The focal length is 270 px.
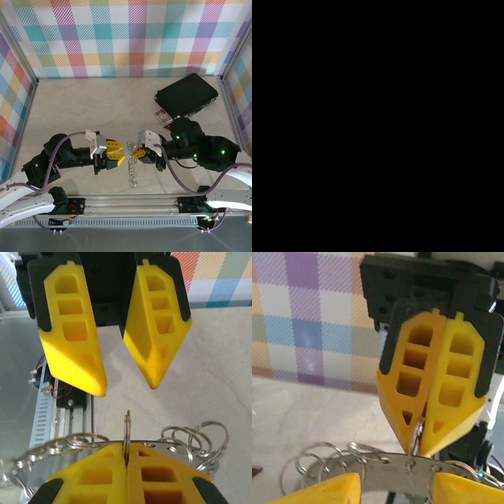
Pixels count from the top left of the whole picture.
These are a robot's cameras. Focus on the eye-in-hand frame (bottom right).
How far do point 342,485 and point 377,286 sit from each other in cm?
10.9

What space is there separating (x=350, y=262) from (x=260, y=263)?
24.5cm

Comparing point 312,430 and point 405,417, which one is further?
point 312,430

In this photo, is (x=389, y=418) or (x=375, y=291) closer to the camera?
(x=389, y=418)

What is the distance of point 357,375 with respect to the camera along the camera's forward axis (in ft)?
2.76

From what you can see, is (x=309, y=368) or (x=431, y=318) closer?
(x=431, y=318)

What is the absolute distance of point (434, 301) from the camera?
0.13 m

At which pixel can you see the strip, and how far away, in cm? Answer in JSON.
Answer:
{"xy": [385, 468], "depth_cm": 12.3}

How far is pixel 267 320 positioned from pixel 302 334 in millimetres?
111

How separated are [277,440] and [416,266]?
1.790ft

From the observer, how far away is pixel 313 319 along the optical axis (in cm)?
78.3

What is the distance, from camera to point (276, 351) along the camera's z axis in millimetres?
862

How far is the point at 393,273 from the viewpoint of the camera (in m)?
0.14

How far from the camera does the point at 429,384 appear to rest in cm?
12.0

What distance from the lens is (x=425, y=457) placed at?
0.12m

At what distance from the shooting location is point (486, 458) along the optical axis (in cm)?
41.9

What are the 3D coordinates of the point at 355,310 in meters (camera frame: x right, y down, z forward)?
(-0.061, -0.181, 0.743)

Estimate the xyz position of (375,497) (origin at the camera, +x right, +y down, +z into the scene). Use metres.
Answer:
(-0.005, 0.213, 0.480)
